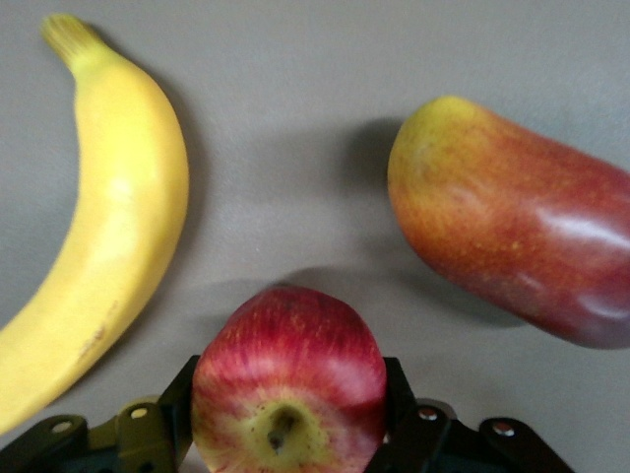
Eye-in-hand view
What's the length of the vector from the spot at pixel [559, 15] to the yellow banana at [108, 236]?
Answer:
Approx. 0.20 m.
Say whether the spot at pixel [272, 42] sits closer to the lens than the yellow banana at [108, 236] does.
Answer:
No.
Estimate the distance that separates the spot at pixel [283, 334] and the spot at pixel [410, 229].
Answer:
Approx. 0.06 m.
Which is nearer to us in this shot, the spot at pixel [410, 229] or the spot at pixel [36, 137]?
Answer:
The spot at pixel [410, 229].
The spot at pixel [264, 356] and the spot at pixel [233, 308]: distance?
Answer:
Approx. 0.07 m.
